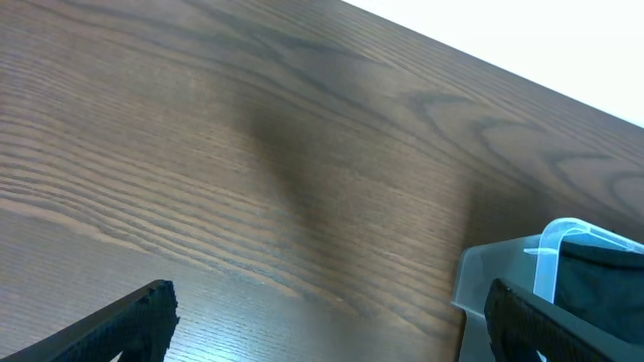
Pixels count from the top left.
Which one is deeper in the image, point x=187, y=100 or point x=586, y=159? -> point x=586, y=159
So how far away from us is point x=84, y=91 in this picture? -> 32.8cm
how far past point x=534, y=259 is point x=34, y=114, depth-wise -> 6.7cm
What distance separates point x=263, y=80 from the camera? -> 36.9cm
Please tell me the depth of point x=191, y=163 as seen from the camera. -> 33.4cm
